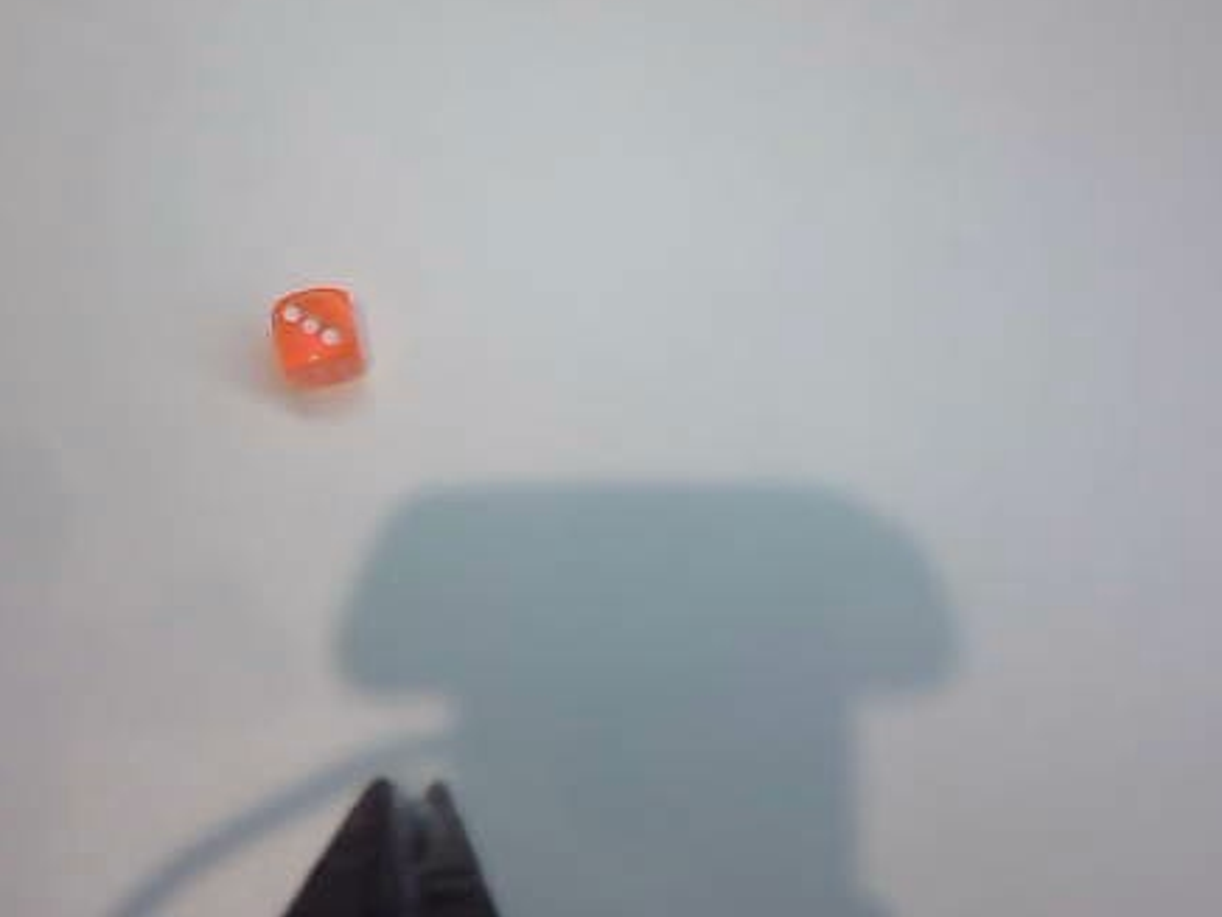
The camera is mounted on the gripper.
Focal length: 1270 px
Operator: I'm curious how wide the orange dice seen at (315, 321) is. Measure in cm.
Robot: approx. 1.2 centimeters
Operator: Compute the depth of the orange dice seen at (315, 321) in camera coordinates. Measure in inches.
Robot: approx. 7.5 inches
